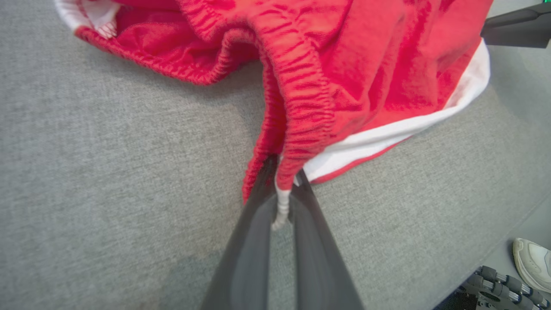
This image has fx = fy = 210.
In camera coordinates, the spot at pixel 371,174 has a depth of 0.124 m.
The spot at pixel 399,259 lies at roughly 0.116 m from the camera.
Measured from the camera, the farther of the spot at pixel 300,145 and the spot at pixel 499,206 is the spot at pixel 499,206.
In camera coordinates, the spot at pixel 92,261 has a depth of 0.080 m.
